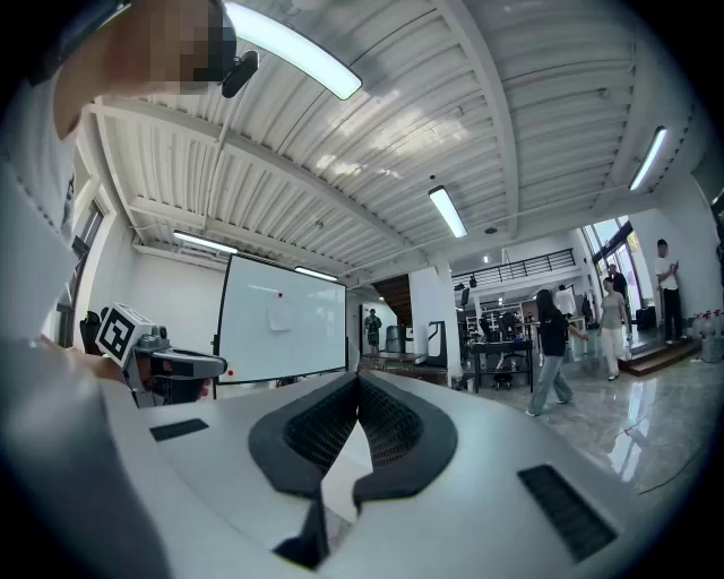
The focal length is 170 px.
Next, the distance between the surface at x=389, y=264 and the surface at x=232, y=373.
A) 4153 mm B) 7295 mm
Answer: A
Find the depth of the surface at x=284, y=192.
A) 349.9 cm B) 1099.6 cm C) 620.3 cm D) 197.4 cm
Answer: D
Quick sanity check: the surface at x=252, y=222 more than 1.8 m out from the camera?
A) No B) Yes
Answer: B
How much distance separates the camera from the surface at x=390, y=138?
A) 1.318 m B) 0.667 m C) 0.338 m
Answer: A
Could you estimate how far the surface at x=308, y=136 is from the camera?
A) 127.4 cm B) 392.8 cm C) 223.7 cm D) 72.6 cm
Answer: A
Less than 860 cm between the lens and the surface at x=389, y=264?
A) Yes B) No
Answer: A
